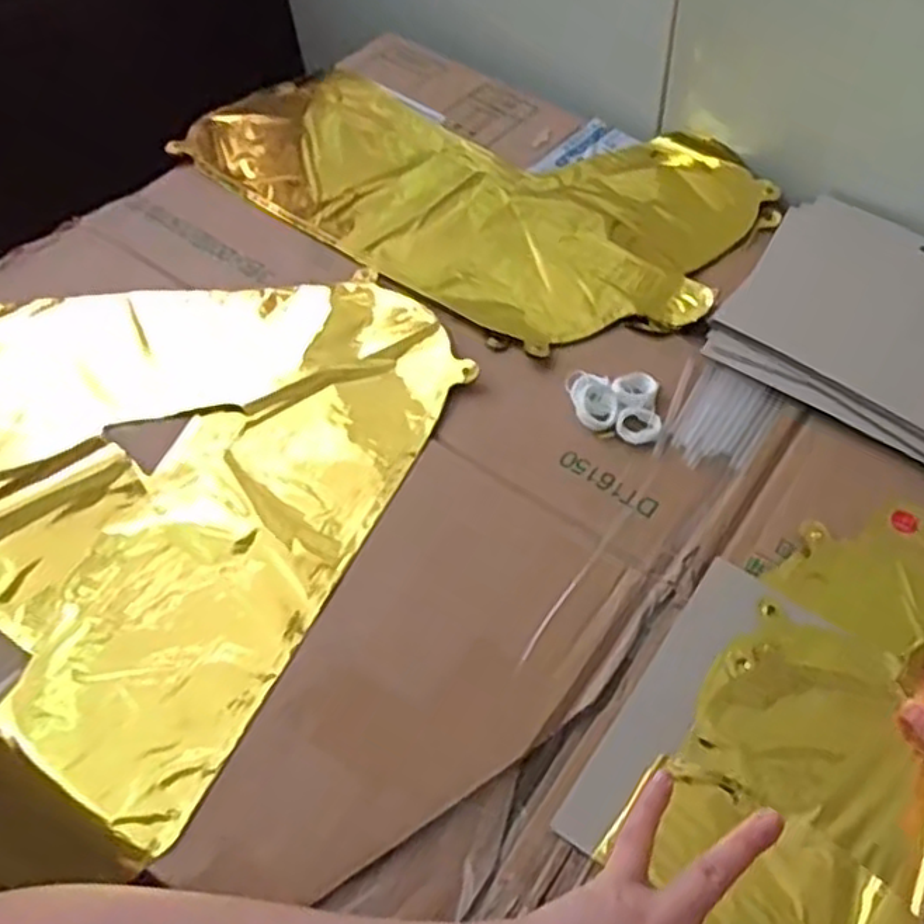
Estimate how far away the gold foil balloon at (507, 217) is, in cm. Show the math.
Endpoints: (167, 148), (729, 252)
True span ≈ 42.7 cm
Span in the image = √((729 - 167)² + (252 - 148)²) = 572 px
Focal length ≈ 860 px
Distance = focal length × true span / span in the image = 860 × 42.7 / 572 = 64.2 cm
